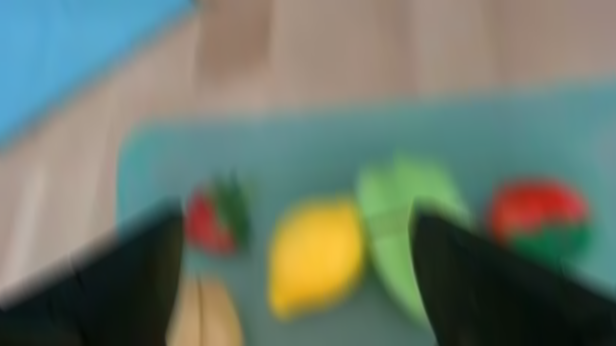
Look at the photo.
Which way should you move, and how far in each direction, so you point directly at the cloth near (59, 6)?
15.2 cm left, 3.0 cm up.
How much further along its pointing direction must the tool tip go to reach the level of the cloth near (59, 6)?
26.1 cm.
